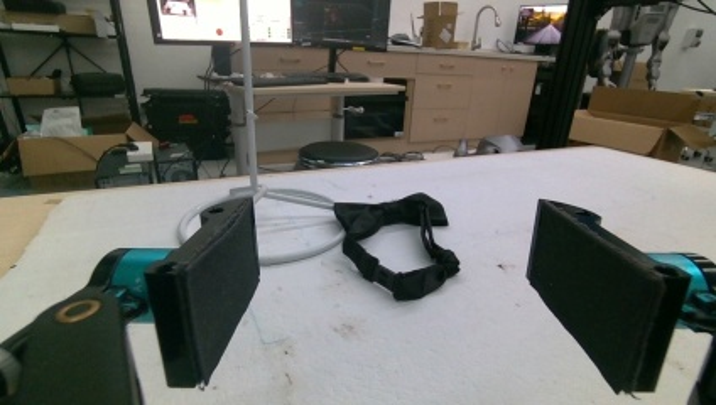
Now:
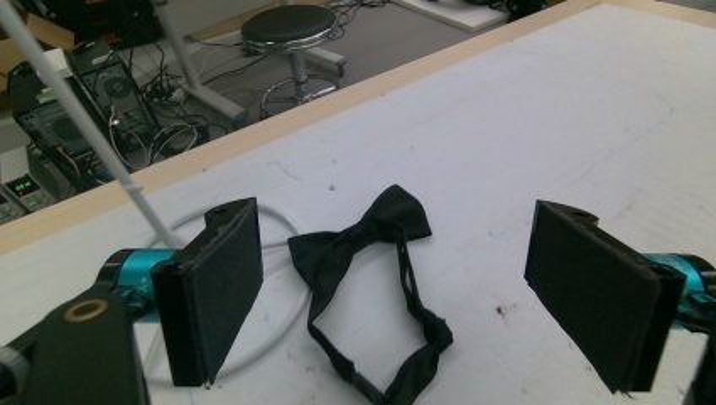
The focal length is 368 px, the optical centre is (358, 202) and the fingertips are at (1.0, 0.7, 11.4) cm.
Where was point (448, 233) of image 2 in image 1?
[462, 227]
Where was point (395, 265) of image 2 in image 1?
[417, 232]
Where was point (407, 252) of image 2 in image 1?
[428, 222]
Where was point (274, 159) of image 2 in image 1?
[326, 179]
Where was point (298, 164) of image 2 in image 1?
[345, 183]
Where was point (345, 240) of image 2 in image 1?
[379, 207]
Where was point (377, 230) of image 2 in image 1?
[405, 209]
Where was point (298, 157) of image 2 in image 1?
[345, 181]
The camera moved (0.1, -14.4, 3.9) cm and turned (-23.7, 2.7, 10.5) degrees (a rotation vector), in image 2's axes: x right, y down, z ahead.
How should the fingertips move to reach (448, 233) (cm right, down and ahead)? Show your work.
Match in image 1: (462, 227)
Lens distortion: small
Corrected for the turn = (462, 227) rotated by (23.7, -2.7, -10.5) degrees = (438, 51)
Shift in y = 51 - 233 = -182 px
Pixels from centre = 51 - 202 = -151 px
Depth = (focal length * move down - pixels from centre * move ahead) / shift = (368 * (-14.4) - (-151) * 3.9) / (-182) = (-5299.2 - (-588.9)) / (-182) = -4710.3 / (-182) = 25.9 cm
Right of the camera = (x - centre x) * depth / focal length = (448 - 358) * 25.9 / 368 = 6.3 cm
Down from the camera = (y - centre y) * depth / focal length = (233 - 202) * 25.9 / 368 = 2.2 cm
From the fingertips = (right, down, depth) - fingertips = (6.3, 2.2, 25.9) - (1.0, 0.7, 11.4) = (5.3, 1.5, 14.5) cm
Between the fingers? no
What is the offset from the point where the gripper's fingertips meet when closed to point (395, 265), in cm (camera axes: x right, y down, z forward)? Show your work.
Match in image 1: (417, 232)
Lens distortion: small
Corrected for the turn = (417, 232) rotated by (23.7, -2.7, -10.5) degrees = (392, 66)
Shift in y = 66 - 265 = -199 px
Pixels from centre = 66 - 202 = -136 px
Depth = (focal length * move down - pixels from centre * move ahead) / shift = (368 * (-14.4) - (-136) * 3.9) / (-199) = (-5299.2 - (-530.4)) / (-199) = -4768.8 / (-199) = 24.0 cm
Right of the camera = (x - centre x) * depth / focal length = (395 - 358) * 24.0 / 368 = 2.4 cm
Down from the camera = (y - centre y) * depth / focal length = (265 - 202) * 24.0 / 368 = 4.1 cm
From the fingertips = (right, down, depth) - fingertips = (2.4, 4.1, 24.0) - (1.0, 0.7, 11.4) = (1.4, 3.4, 12.6) cm
Between the fingers? no
